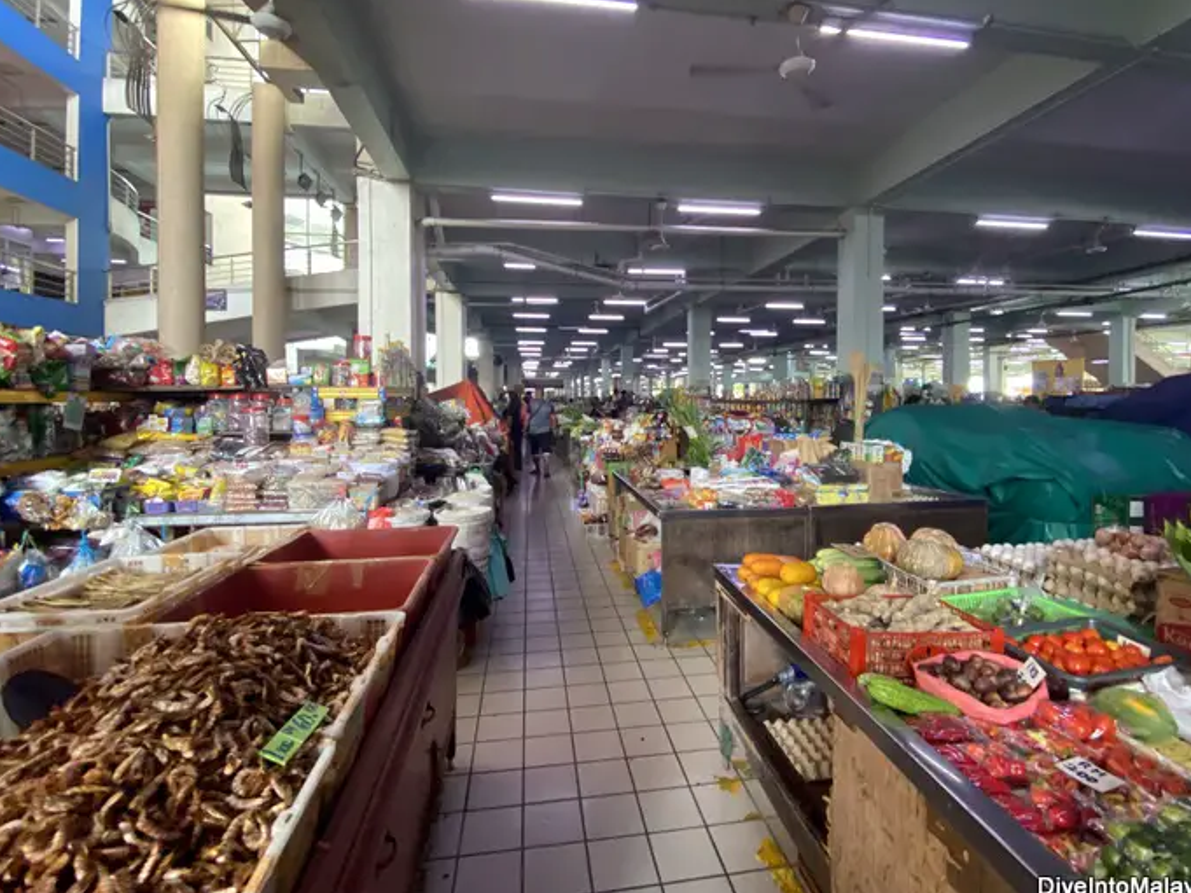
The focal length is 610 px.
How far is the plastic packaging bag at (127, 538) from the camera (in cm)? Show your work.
Edge pixels: (100, 546), (154, 535)
Physical span ≈ 28.9 cm
Span in the image = √((154 − 100)² + (546 − 535)²) = 55 px
Distance from the camera = focal length × physical span / span in the image = 610 × 28.9 / 55 = 320.5 cm
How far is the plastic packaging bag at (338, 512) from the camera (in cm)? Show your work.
Edge pixels: (312, 517), (366, 516)
Physical span ≈ 31.5 cm
Span in the image = √((366 − 312)² + (517 − 516)²) = 54 px
Distance from the camera = focal length × physical span / span in the image = 610 × 31.5 / 54 = 355.8 cm
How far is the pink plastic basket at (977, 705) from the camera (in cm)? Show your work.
Edge pixels: (912, 673), (1049, 698)
Physical span ≈ 36.2 cm
Span in the image = √((1049 − 912)² + (698 − 673)²) = 139 px
Distance from the camera = focal length × physical span / span in the image = 610 × 36.2 / 139 = 158.9 cm
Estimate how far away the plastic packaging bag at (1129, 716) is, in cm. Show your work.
Edge pixels: (1107, 687), (1170, 739)
Physical span ≈ 20.1 cm
Span in the image = √((1170 − 1107)² + (739 − 687)²) = 82 px
Distance from the camera = focal length × physical span / span in the image = 610 × 20.1 / 82 = 149.5 cm
